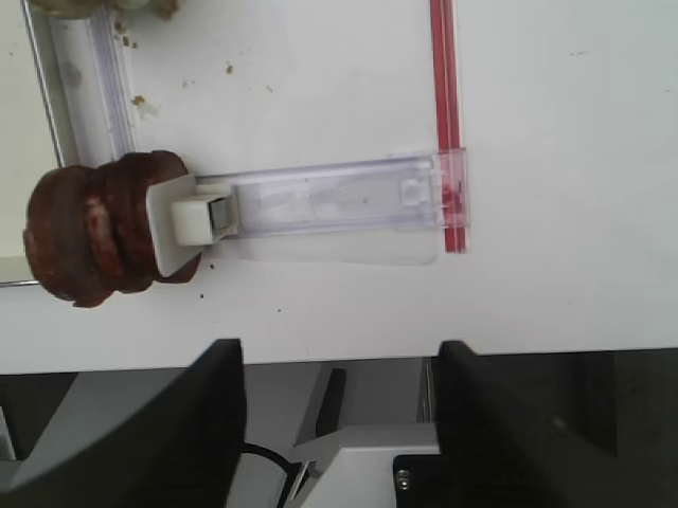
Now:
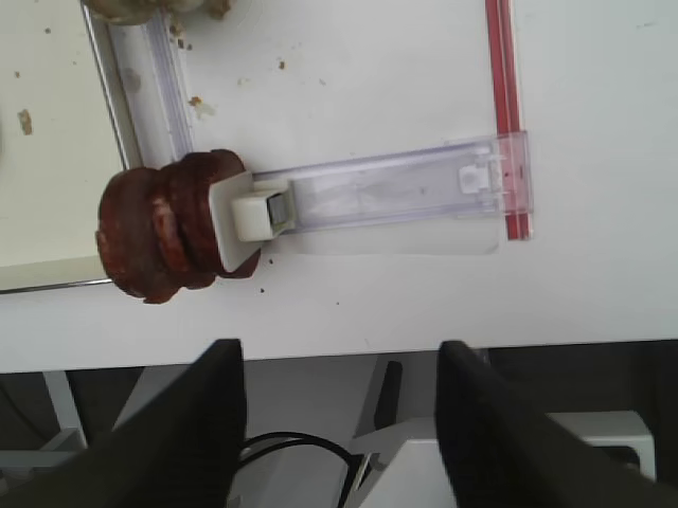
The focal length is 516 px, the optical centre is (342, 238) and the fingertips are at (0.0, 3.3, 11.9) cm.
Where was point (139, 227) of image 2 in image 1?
[71, 227]
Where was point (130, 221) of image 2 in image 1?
[62, 221]
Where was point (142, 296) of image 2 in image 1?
[72, 300]
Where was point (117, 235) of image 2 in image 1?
[46, 235]
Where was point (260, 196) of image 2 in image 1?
[201, 200]
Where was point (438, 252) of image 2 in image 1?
[379, 262]
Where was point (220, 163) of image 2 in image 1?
[161, 165]
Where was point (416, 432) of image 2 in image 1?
[352, 440]
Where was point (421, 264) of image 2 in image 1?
[362, 273]
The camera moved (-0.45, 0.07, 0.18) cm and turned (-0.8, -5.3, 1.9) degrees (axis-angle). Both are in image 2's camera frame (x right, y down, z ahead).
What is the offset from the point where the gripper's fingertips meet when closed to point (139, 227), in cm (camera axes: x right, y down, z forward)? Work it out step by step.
Same point in image 1: (71, 227)
Lens distortion: small, but the parallax is too slight for a reliable depth
Depth ≈ 21.8 cm
Right of the camera = (x − centre x) × depth ÷ focal length = (139 − 342) × 21.8 ÷ 516 = -8.6 cm
Down from the camera = (y − centre y) × depth ÷ focal length = (227 − 238) × 21.8 ÷ 516 = -0.5 cm
Offset = (right, down, depth) − fingertips = (-8.6, -0.5, 21.8) − (0.0, 3.3, 11.9) = (-8.6, -3.8, 9.9) cm
If I closed now, would that point be between the fingertips? no
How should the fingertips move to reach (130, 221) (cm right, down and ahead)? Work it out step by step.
Same point in image 1: (62, 221)
Lens distortion: small, but the parallax is too slight for a reliable depth
Depth ≈ 21.5 cm
Right of the camera = (x − centre x) × depth ÷ focal length = (130 − 342) × 21.5 ÷ 516 = -8.8 cm
Down from the camera = (y − centre y) × depth ÷ focal length = (221 − 238) × 21.5 ÷ 516 = -0.7 cm
Offset = (right, down, depth) − fingertips = (-8.8, -0.7, 21.5) − (0.0, 3.3, 11.9) = (-8.8, -4.0, 9.6) cm
If I closed now, would that point be between the fingertips? no
